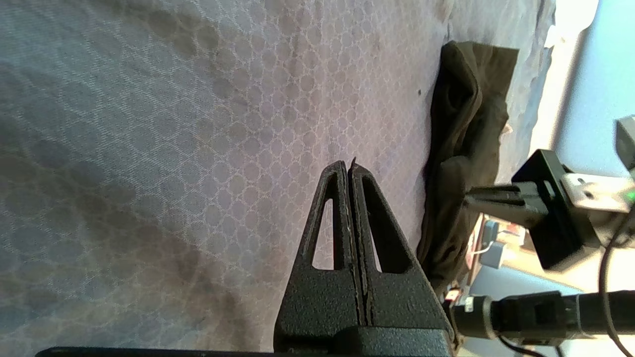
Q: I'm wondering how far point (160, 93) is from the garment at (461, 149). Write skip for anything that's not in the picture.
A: 11.8 inches
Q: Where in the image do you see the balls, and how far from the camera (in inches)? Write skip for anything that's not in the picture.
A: skip
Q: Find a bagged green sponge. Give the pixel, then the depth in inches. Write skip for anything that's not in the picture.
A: skip
